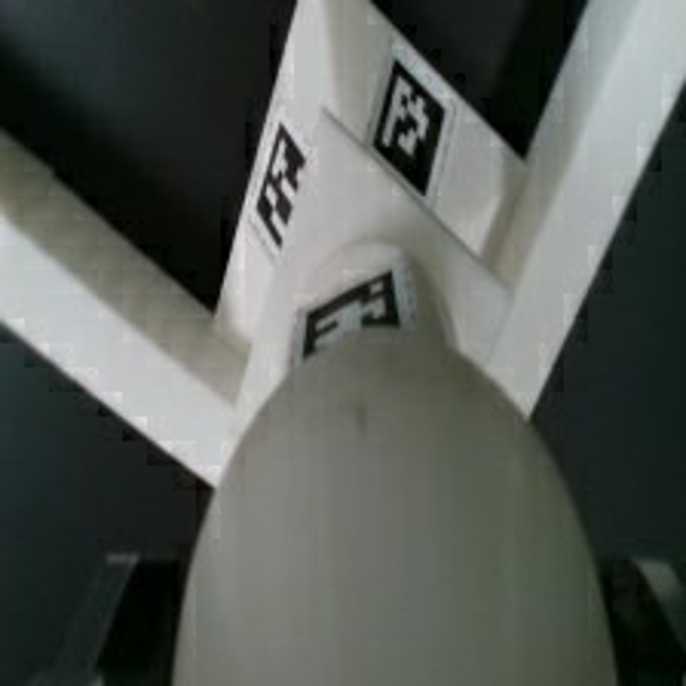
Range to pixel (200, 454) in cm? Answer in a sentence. The depth is 17.0 centimetres.
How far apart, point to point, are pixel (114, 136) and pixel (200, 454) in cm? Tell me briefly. Roughly 7.2 centimetres in a straight line.
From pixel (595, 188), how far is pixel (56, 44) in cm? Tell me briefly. Roughly 18.1 centimetres.
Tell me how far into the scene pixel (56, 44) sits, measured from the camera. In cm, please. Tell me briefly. Close to 16.9 centimetres.
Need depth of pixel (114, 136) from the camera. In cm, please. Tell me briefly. About 17.6 centimetres from the camera.
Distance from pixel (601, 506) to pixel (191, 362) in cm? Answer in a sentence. It comes to 17.6 centimetres.
